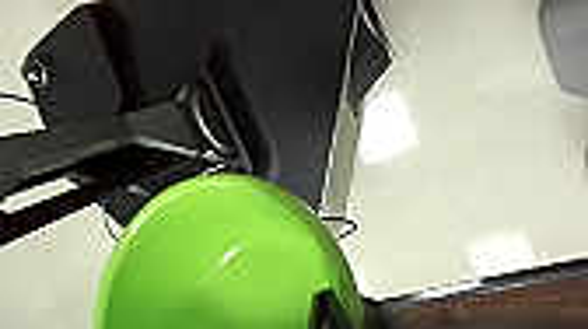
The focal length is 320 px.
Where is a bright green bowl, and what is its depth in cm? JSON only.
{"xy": [229, 257], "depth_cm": 20.0}
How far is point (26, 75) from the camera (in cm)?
60.8
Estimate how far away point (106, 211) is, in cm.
61.1
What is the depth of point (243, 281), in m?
0.188
